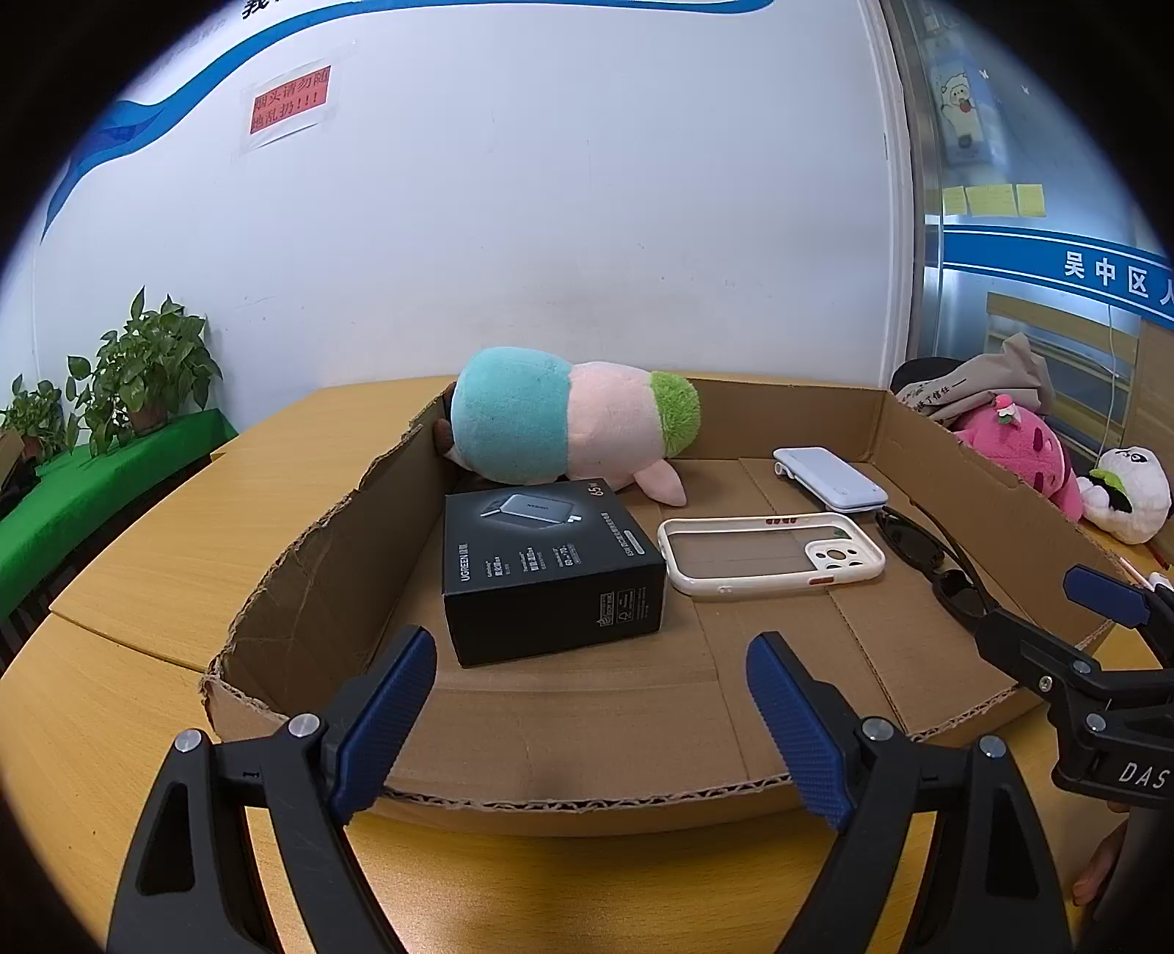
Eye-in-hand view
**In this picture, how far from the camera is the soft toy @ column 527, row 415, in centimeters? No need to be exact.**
About 30cm.

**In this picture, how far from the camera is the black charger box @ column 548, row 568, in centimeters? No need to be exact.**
About 19cm.

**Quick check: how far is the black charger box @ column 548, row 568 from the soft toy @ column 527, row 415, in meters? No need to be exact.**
About 0.14m.

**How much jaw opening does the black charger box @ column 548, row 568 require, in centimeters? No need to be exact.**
About 10cm.

